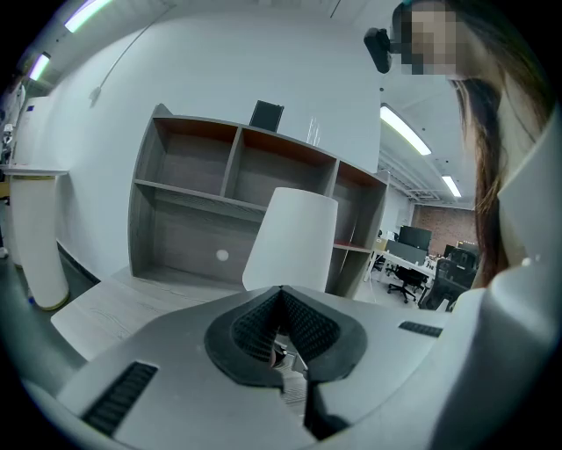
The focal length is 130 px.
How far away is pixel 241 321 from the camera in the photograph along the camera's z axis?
6.0 centimetres

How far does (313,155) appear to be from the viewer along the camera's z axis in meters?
0.391

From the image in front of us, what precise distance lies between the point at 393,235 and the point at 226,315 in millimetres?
3516

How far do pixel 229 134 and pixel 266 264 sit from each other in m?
0.407

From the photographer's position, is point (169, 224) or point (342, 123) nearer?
point (169, 224)

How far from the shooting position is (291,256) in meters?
0.175

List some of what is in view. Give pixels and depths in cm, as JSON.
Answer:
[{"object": "shade", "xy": [294, 236], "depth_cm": 17.5}]

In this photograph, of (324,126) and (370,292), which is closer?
(324,126)

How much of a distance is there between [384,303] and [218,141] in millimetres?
3028

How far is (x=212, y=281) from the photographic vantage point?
47.0 centimetres

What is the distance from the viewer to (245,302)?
7.7 centimetres

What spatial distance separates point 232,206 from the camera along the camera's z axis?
1.486 feet

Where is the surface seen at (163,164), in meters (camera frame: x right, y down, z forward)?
(-0.441, -0.223, 0.380)

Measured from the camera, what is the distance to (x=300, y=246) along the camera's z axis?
0.573 feet

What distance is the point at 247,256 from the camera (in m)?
0.510

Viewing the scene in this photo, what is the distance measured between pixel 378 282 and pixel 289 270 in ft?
11.927

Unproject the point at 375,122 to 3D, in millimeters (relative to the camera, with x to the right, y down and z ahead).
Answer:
(520, -556, 528)
